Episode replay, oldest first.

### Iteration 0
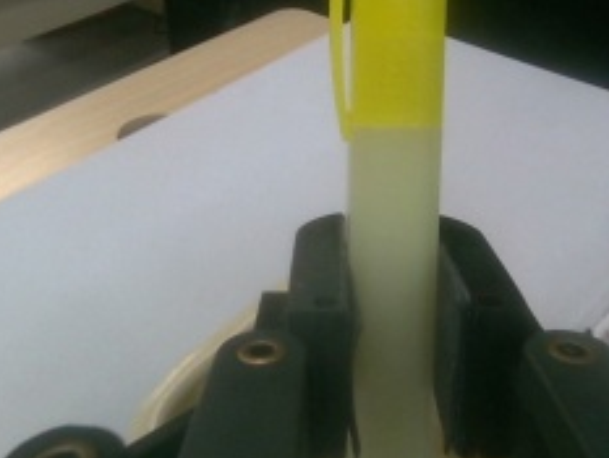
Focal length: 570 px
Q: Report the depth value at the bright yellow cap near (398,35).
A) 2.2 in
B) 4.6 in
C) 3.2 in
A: C
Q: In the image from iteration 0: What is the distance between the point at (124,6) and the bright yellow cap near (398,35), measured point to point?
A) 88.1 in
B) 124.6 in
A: A

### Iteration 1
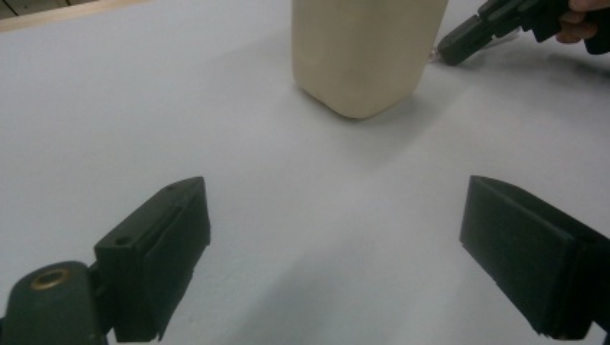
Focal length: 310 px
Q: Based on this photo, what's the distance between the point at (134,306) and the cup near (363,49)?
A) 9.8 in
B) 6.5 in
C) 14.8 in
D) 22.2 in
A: B
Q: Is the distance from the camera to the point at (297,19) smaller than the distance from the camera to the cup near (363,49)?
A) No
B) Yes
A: A
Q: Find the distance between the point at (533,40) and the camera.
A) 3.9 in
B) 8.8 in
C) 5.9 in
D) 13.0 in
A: D
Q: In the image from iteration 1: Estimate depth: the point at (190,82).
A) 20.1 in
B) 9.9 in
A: B
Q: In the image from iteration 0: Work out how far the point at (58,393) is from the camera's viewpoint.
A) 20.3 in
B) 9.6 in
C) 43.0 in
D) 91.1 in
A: B

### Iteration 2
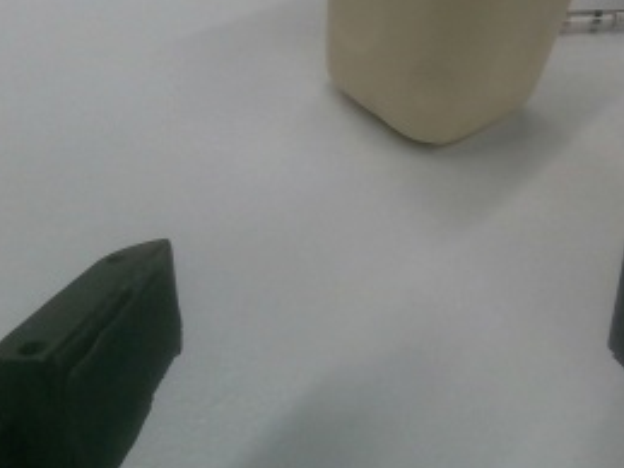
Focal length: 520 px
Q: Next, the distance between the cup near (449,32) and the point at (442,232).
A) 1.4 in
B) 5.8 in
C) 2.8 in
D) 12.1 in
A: C
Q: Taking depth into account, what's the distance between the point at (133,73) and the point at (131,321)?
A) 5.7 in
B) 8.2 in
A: B
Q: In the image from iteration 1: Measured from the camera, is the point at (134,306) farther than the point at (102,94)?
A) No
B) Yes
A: A

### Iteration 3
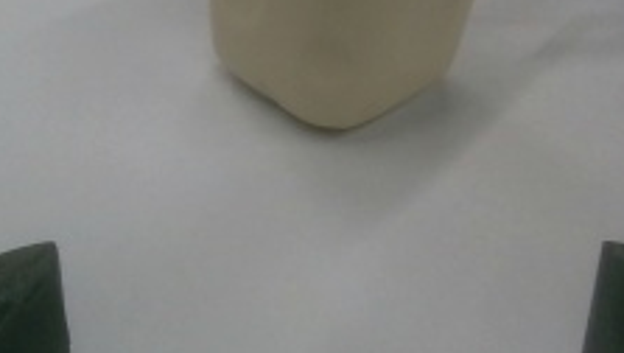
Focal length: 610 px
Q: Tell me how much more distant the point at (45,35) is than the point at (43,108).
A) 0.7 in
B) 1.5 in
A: B
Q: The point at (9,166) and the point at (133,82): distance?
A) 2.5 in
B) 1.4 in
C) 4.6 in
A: A
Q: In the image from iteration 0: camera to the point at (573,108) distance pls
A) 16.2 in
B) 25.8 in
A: A
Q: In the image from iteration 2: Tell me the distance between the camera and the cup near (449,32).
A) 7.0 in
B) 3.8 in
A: A
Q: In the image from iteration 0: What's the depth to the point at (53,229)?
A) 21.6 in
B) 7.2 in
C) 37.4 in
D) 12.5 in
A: D
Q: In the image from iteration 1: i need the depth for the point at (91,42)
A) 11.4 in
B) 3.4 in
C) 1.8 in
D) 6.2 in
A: A
